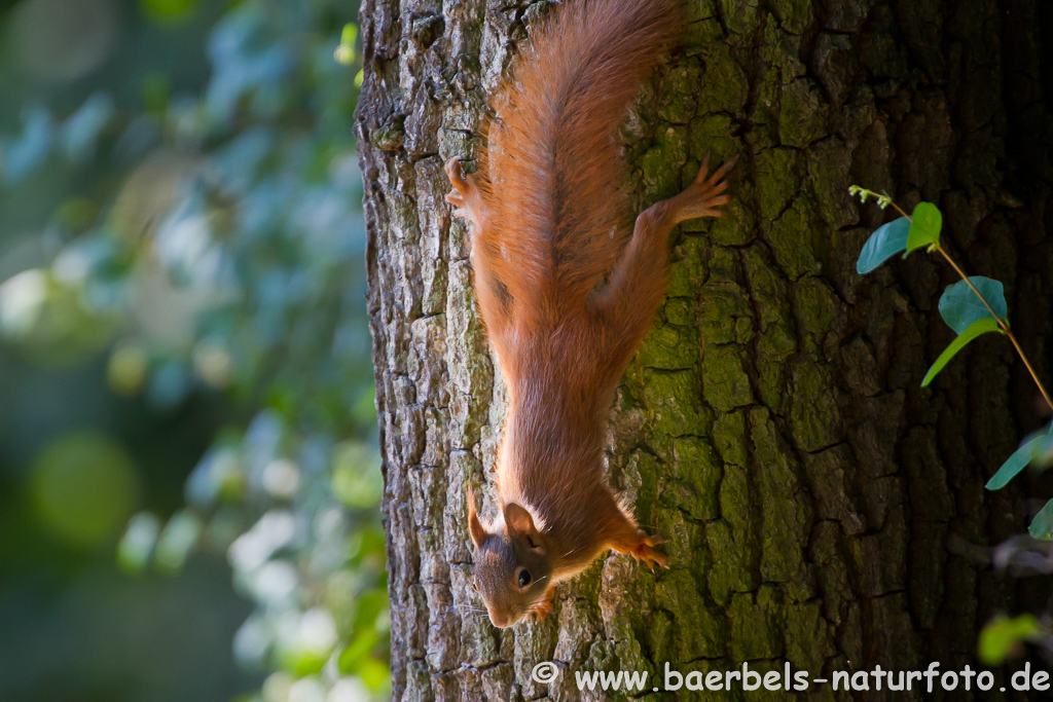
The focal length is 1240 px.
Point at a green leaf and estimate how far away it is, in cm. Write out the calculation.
Position in the image: (959, 345)
Edges: (921, 381), (992, 319)
Span in the image = sqrt((992 - 921)^2 + (381 - 319)^2) = 94 px
Physical span: about 4.5 cm
Distance from the camera = focal length * physical span / span in the image = 1240 * 4.5 / 94 = 59.4 cm
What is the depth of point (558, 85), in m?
0.743
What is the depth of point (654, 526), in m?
0.717
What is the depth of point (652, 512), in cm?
71.8
